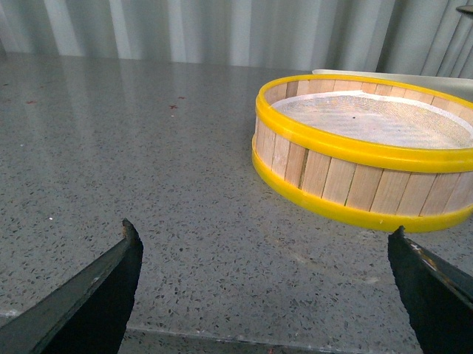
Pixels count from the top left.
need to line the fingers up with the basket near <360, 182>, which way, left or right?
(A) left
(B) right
(B)
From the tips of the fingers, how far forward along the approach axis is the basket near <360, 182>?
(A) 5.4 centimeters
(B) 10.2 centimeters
(B)
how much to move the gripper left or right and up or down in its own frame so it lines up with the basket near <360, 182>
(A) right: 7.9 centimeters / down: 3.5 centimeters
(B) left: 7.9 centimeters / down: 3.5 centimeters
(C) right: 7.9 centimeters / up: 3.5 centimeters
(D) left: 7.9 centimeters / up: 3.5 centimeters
(A)
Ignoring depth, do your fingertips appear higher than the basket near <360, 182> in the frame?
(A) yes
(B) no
(B)
